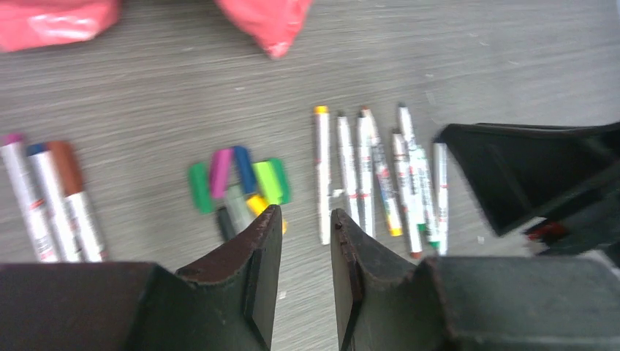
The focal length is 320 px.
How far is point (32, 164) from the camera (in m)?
0.221
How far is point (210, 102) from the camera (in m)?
0.271
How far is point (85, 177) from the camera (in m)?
0.238
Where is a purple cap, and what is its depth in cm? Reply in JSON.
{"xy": [14, 137], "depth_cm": 22.0}
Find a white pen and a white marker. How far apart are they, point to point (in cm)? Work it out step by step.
White pen: pixel (403, 177), depth ≈ 31.8 cm
White marker: pixel (322, 112), depth ≈ 29.4 cm
Difference in the image plane ≈ 10.2 cm
Depth difference = 31.8 - 29.4 = 2.4 cm
Distance = √(difference in the image plane² + depth difference²) = √(10.2² + 2.4²) = 10.5 cm
